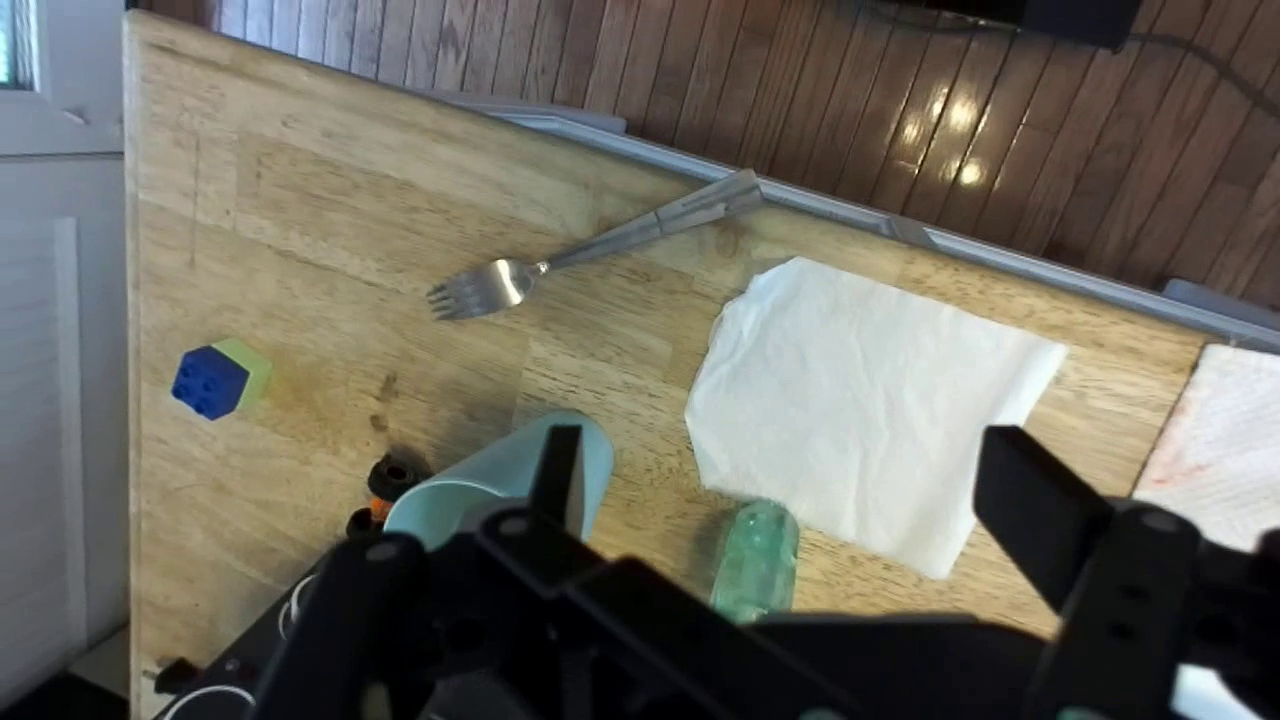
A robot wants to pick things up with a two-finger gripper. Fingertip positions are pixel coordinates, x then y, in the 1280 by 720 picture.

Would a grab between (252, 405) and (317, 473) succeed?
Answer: No

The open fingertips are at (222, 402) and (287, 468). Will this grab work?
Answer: No

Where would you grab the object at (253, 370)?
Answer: [[199, 342], [268, 406]]

